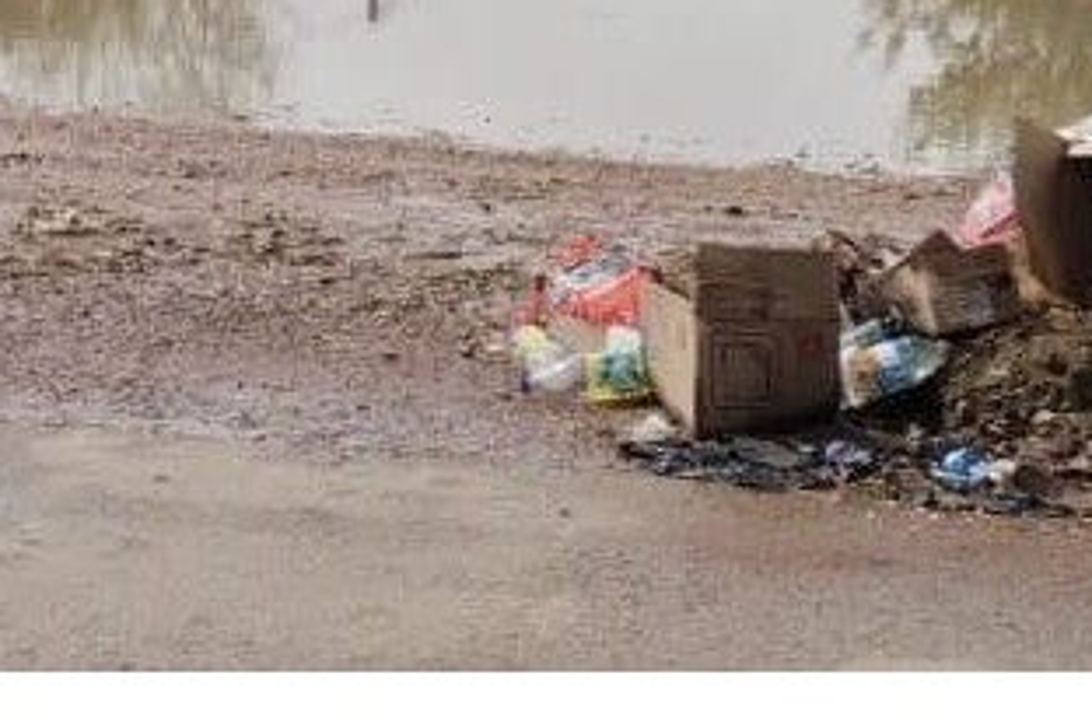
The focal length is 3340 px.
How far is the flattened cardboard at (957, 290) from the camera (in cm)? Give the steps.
Edge pixels: (876, 283), (1018, 284)
Actual size ≈ 29.9 cm
Size in the image = √((1018 - 876)² + (284 - 283)²) = 142 px
Depth = focal length · actual size / size in the image = 3340 · 29.9 / 142 = 703.3 cm
